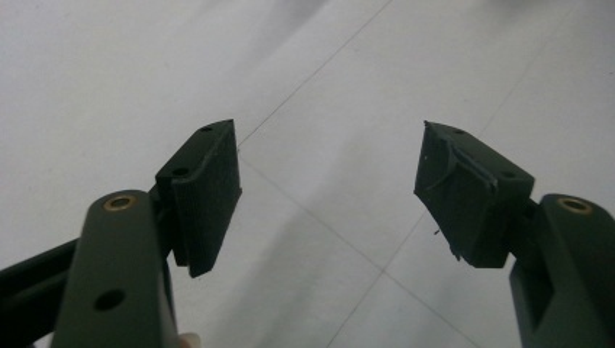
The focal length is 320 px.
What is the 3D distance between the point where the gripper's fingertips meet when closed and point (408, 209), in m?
0.06

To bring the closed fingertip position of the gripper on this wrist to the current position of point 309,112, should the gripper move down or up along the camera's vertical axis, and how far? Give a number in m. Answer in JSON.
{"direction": "up", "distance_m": 0.029}

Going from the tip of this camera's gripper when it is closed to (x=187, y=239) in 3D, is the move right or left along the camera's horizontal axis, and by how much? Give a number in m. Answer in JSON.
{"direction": "left", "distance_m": 0.036}

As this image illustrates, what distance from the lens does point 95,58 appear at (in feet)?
0.66

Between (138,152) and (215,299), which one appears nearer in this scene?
(215,299)

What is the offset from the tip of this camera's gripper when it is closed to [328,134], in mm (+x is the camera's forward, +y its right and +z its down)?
(56, 6, -16)

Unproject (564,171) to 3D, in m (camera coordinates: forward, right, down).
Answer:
(0.145, 0.119, -0.001)

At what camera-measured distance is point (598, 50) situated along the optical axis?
0.17 meters

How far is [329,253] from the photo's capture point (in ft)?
0.45

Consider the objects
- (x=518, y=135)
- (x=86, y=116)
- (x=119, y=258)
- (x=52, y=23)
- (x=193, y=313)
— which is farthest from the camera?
(x=52, y=23)

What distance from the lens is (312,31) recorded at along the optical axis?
19.5 cm

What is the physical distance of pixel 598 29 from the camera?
177 millimetres

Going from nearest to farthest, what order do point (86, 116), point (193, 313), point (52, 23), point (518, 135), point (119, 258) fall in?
1. point (119, 258)
2. point (193, 313)
3. point (518, 135)
4. point (86, 116)
5. point (52, 23)

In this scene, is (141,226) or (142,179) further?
(142,179)

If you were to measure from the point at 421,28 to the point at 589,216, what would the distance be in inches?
6.09

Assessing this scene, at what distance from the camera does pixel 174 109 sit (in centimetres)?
17.7

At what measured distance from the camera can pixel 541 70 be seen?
0.17 metres

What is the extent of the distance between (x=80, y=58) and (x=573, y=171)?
0.28m

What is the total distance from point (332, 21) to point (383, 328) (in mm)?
174

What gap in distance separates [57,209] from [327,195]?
0.441 feet

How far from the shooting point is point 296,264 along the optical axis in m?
0.14

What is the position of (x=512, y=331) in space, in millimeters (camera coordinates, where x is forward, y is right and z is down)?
(120, 79, 60)

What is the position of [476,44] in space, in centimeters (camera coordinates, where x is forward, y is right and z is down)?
(18.0, 9.7, -7.5)

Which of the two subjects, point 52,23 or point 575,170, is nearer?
point 575,170

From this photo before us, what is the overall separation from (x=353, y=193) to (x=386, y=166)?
22 millimetres

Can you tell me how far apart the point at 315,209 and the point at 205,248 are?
0.07m

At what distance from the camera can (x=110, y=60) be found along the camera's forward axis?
19.8 centimetres
